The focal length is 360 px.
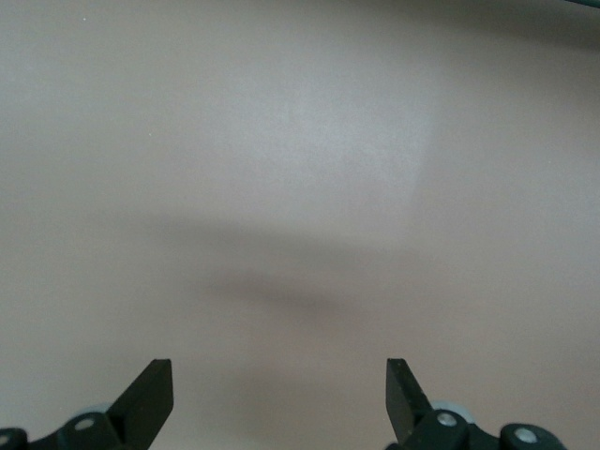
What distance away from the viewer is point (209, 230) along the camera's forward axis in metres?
0.528

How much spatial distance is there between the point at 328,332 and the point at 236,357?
146mm

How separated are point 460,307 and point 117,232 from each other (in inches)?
20.55

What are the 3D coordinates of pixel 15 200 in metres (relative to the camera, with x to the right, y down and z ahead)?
(-0.414, -0.042, 0.519)

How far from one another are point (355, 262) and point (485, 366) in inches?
10.39

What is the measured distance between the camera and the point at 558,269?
1.776 ft

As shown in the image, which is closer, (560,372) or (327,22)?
(327,22)

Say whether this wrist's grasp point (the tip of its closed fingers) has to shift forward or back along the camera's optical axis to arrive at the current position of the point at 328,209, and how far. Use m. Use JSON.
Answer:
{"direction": "forward", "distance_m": 0.361}

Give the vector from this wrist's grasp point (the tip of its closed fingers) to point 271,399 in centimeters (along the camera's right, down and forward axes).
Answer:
(-3.9, 20.5, 40.1)

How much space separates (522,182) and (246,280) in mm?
428

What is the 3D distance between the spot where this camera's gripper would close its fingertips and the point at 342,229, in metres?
0.377

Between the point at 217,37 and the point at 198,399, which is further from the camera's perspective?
the point at 198,399

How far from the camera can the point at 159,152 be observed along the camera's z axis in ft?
1.678

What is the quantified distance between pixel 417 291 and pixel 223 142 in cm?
35.7

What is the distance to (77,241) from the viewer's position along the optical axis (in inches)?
20.81

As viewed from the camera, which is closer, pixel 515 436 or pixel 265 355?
pixel 515 436

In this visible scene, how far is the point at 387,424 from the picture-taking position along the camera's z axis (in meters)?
0.572

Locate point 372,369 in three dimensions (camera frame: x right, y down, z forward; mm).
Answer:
(108, 218, 560)

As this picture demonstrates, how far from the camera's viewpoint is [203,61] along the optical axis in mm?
494

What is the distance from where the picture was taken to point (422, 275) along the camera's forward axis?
0.540 meters

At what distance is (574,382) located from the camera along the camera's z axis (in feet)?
1.861

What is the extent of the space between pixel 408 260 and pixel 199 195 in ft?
1.047

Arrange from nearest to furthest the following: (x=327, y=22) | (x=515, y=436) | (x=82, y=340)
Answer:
(x=515, y=436), (x=327, y=22), (x=82, y=340)

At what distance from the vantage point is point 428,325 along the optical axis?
55.1 cm

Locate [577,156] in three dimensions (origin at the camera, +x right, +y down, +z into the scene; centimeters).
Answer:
(39.4, -10.5, 51.8)

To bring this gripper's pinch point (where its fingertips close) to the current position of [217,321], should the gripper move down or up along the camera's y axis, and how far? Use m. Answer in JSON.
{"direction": "down", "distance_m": 0.077}

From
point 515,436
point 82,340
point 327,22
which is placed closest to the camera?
point 515,436
